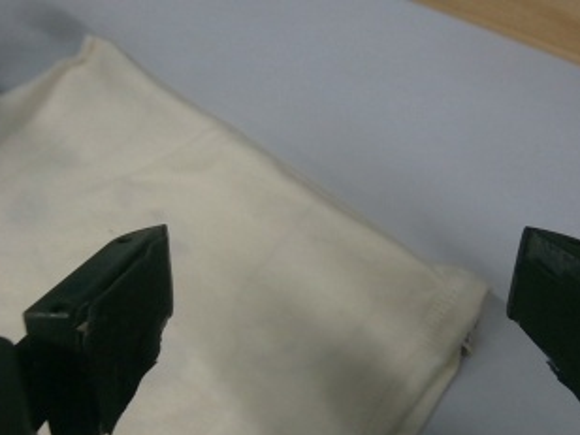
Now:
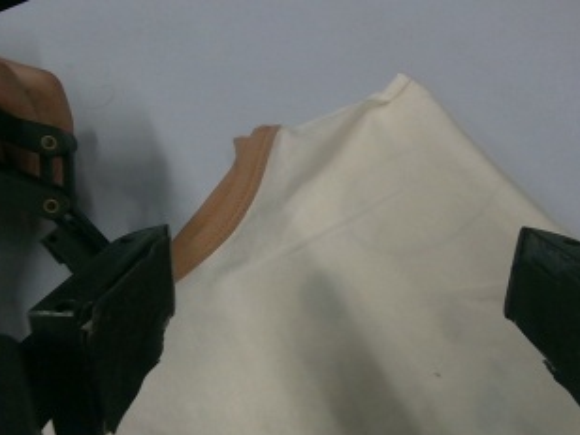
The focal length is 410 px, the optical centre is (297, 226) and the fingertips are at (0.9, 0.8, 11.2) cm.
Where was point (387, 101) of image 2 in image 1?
[83, 58]
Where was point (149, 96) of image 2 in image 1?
out of view
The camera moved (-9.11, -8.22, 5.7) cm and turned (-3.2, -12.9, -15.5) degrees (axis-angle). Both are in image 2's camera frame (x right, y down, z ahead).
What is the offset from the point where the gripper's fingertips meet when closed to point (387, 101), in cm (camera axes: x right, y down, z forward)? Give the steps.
Match in image 1: (83, 58)
Lens distortion: small
With the camera's turn undone = (83, 58) rotated by (3.2, 12.9, 15.5) degrees = (236, 7)
Parallax in x = 236 − 387 = -151 px
Pixels from centre = 236 − 297 = -61 px
Depth = (focal length × move right − pixels from centre × move ahead) / parallax = (410 × (-9.11) − (-61) × 5.7) / (-151) = (-3735.1 − (-347.7)) / (-151) = -3387.4 / (-151) = 22.4 cm
Right of the camera = (x − centre x) × depth / focal length = (387 − 297) × 22.4 / 410 = 4.9 cm
Down from the camera = (y − centre y) × depth / focal length = (101 − 226) × 22.4 / 410 = -6.8 cm
From the fingertips = (right, down, depth) − fingertips = (4.9, -6.8, 22.4) − (0.9, 0.8, 11.2) = (4.0, -7.6, 11.2) cm
Between the fingers? no
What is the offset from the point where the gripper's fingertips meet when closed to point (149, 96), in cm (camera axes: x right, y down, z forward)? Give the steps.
Match in image 1: out of view, so can't triangulate
Depth by eye ≈ 25.6 cm
Right of the camera = (x − centre x) × depth / focal length = (149 − 297) × 25.6 / 410 = -9.2 cm
Down from the camera = (y − centre y) × depth / focal length = (96 − 226) × 25.6 / 410 = -8.1 cm
From the fingertips = (right, down, depth) − fingertips = (-9.2, -8.1, 25.6) − (0.9, 0.8, 11.2) = (-10.1, -8.9, 14.4) cm
Between the fingers? no
